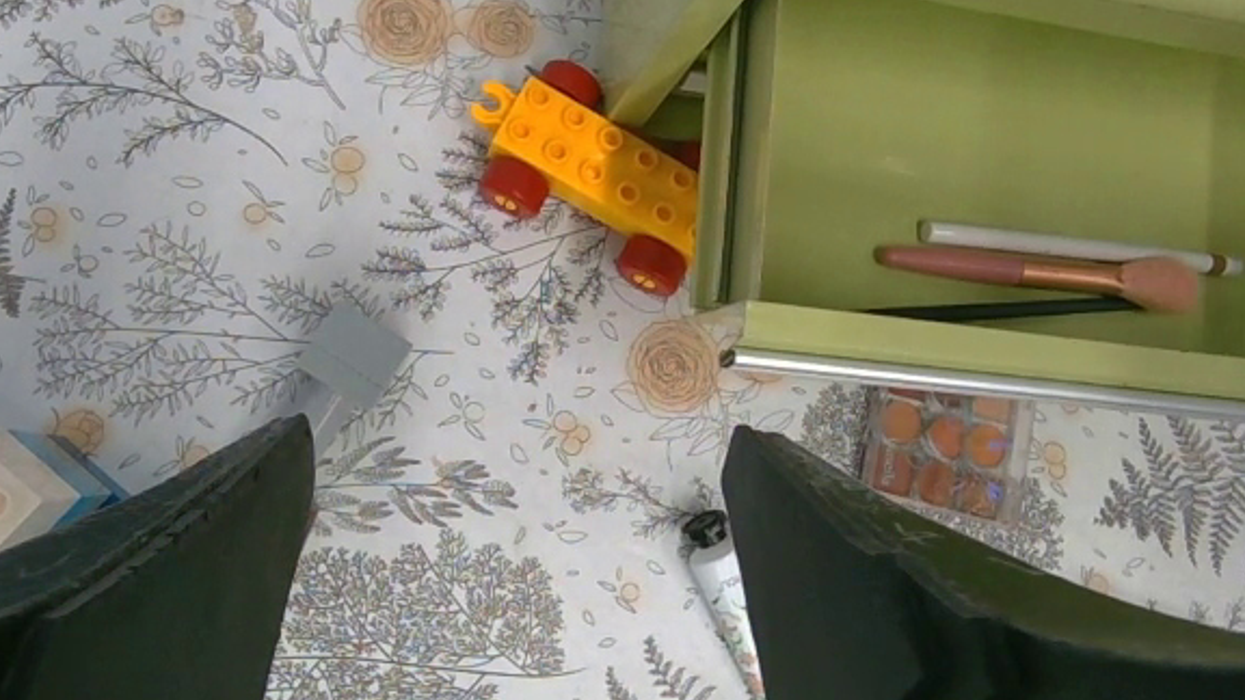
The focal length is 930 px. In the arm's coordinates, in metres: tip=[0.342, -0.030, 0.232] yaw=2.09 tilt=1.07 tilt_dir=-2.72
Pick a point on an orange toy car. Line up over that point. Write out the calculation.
Orange toy car: at (591, 171)
Where the gripper would land: (423, 488)
Offset right in the picture ≈ 0.060 m
Offset up in the picture ≈ 0.120 m
Picture right, in the arm's axes = (cos(yaw), sin(yaw)) = (cos(2.09), sin(2.09)) = (-0.496, 0.868)
Picture up, in the arm's axes = (-sin(yaw), cos(yaw)) = (-0.868, -0.496)
Move = offset right × picture right + offset up × picture up = 0.060 × (-0.496, 0.868) + 0.120 × (-0.868, -0.496) = (-0.134, -0.007) m
New position = tip + move = (0.342, -0.030) + (-0.134, -0.007) = (0.208, -0.037) m
Length of the move = √((-0.134)² + (-0.007)²) = 0.134 m
Already lined up (within 0.02 m)? 0.134 ≥ 0.02, so no
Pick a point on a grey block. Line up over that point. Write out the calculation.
Grey block: at (355, 353)
Where the gripper would land: (423, 488)
Offset right in the picture ≈ -0.027 m
Offset up in the picture ≈ 0.047 m
Picture right, in the arm's axes = (cos(yaw), sin(yaw)) = (cos(2.09), sin(2.09)) = (-0.496, 0.868)
Picture up, in the arm's axes = (-sin(yaw), cos(yaw)) = (-0.868, -0.496)
Move = offset right × picture right + offset up × picture up = -0.027 × (-0.496, 0.868) + 0.047 × (-0.868, -0.496) = (-0.027, -0.047) m
New position = tip + move = (0.342, -0.030) + (-0.027, -0.047) = (0.315, -0.077) m
Length of the move = √((-0.027)² + (-0.047)²) = 0.054 m
Already lined up (within 0.02 m)? 0.054 ≥ 0.02, so no
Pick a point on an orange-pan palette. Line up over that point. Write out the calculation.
Orange-pan palette: at (943, 448)
Where the gripper would land: (423, 488)
Offset right in the picture ≈ 0.219 m
Offset up in the picture ≈ 0.016 m
Picture right, in the arm's axes = (cos(yaw), sin(yaw)) = (cos(2.09), sin(2.09)) = (-0.496, 0.868)
Picture up, in the arm's axes = (-sin(yaw), cos(yaw)) = (-0.868, -0.496)
Move = offset right × picture right + offset up × picture up = 0.219 × (-0.496, 0.868) + 0.016 × (-0.868, -0.496) = (-0.123, 0.182) m
New position = tip + move = (0.342, -0.030) + (-0.123, 0.182) = (0.219, 0.152) m
Length of the move = √((-0.123)² + 0.182²) = 0.220 m
Already lined up (within 0.02 m)? 0.220 ≥ 0.02, so no
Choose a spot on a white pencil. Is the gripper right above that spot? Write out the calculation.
White pencil: at (1077, 247)
Where the gripper would land: (423, 488)
Offset right in the picture ≈ 0.222 m
Offset up in the picture ≈ 0.082 m
Picture right, in the arm's axes = (cos(yaw), sin(yaw)) = (cos(2.09), sin(2.09)) = (-0.496, 0.868)
Picture up, in the arm's axes = (-sin(yaw), cos(yaw)) = (-0.868, -0.496)
Move = offset right × picture right + offset up × picture up = 0.222 × (-0.496, 0.868) + 0.082 × (-0.868, -0.496) = (-0.181, 0.152) m
New position = tip + move = (0.342, -0.030) + (-0.181, 0.152) = (0.161, 0.122) m
Length of the move = √((-0.181)² + 0.152²) = 0.236 m
Lined up (within 0.02 m)? 0.236 ≥ 0.02, so no
